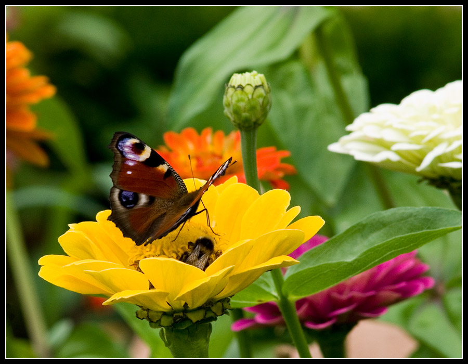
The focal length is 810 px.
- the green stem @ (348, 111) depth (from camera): 13.3 inches
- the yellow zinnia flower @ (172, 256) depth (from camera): 9.0 inches
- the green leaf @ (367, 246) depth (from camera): 8.6 inches
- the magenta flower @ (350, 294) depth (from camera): 9.9 inches
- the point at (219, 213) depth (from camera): 9.2 inches
